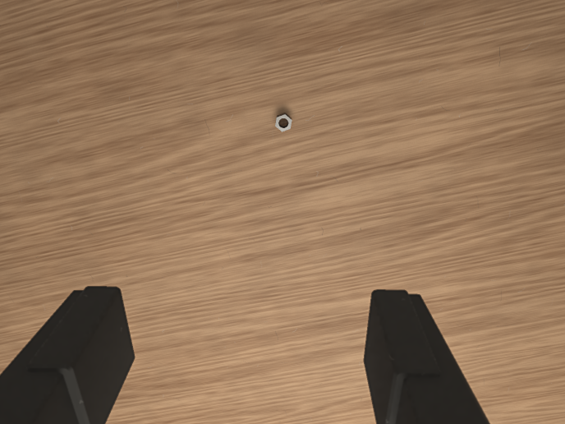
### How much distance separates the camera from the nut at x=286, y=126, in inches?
13.5

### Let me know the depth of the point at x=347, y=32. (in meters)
0.315

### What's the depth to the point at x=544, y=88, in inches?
13.0

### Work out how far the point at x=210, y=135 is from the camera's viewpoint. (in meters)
0.353

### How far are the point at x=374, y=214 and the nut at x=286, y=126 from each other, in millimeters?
118

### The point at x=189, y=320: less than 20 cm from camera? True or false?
False

